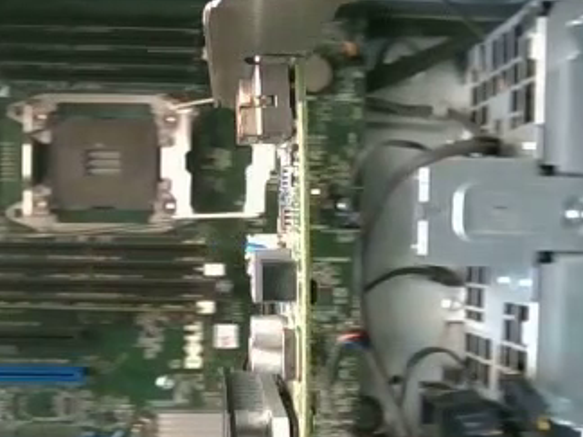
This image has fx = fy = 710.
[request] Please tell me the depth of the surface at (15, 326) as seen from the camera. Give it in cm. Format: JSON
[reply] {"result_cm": 37.5}
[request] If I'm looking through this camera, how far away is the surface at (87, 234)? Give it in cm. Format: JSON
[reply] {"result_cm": 38.2}
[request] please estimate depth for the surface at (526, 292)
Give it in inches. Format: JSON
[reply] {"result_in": 13.3}
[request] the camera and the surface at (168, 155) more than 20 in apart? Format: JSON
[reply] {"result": false}
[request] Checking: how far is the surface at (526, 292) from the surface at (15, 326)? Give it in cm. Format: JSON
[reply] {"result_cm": 26.4}
